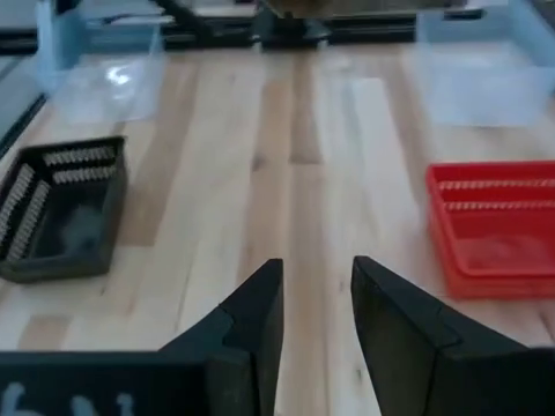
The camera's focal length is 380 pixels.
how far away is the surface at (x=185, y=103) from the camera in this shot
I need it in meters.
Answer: 0.544 meters
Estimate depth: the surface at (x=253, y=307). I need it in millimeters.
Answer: 73 millimeters
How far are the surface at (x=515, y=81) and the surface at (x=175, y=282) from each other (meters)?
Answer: 0.420 meters
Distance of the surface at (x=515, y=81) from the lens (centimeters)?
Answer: 41.3 centimeters
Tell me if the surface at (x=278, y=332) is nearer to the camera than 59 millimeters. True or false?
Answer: false
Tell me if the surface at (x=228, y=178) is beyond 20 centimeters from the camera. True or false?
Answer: true
